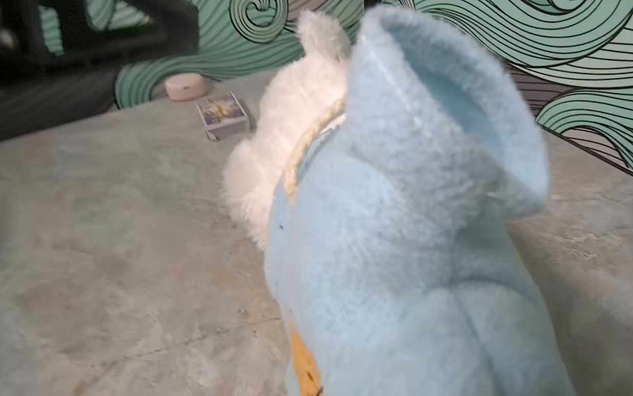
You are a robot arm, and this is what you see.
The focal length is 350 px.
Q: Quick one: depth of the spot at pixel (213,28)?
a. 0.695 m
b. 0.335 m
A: a
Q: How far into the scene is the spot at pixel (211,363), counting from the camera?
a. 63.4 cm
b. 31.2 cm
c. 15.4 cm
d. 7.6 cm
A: b
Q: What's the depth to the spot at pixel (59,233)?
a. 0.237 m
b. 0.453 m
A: b
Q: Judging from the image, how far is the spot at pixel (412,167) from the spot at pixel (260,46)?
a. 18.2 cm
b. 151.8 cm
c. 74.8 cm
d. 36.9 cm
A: c
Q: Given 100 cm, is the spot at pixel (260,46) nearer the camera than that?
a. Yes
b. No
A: a
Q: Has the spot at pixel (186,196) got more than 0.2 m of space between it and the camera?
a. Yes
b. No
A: a
